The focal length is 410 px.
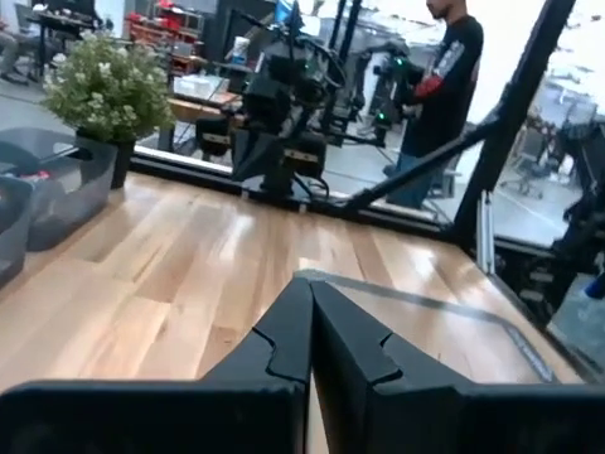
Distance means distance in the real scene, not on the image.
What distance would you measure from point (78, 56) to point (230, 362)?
642mm

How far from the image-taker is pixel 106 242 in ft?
1.59

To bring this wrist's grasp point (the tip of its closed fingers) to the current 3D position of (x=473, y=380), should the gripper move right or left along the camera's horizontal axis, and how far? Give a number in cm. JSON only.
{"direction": "right", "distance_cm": 16.9}

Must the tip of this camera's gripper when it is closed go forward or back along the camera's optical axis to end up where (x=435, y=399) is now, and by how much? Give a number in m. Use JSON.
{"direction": "back", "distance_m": 0.068}

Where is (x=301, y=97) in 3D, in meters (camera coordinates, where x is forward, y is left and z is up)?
(0.600, 0.002, 0.189)

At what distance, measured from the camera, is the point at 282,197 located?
77.4 cm

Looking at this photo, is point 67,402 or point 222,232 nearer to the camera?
point 67,402

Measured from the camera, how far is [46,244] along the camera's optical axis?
43.3 cm

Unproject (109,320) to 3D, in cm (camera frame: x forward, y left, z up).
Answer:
(35.6, 17.5, -8.5)

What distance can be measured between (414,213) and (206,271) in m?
0.54

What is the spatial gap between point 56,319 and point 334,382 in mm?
346

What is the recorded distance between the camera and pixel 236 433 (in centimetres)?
3.4

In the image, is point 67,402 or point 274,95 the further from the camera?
point 274,95

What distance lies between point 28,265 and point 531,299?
0.91 meters

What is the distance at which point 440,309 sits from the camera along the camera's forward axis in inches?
21.49

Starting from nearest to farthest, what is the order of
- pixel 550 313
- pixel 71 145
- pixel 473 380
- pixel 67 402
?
1. pixel 67 402
2. pixel 473 380
3. pixel 71 145
4. pixel 550 313

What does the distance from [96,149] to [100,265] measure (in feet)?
0.72

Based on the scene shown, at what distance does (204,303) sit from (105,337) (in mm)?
109

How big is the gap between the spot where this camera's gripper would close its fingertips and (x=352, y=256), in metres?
0.54

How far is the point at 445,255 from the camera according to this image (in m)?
0.75

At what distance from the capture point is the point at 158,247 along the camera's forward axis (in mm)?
508

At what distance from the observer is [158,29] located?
13.258 ft

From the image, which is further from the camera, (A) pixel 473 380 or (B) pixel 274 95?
(B) pixel 274 95

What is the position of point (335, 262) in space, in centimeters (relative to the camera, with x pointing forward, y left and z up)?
(59.9, -4.8, -5.2)

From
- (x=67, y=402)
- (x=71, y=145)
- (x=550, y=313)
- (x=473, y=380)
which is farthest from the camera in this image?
(x=550, y=313)

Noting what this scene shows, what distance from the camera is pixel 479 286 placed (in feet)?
2.15

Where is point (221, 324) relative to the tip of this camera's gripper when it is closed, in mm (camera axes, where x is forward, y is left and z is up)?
(286, 83, -76)
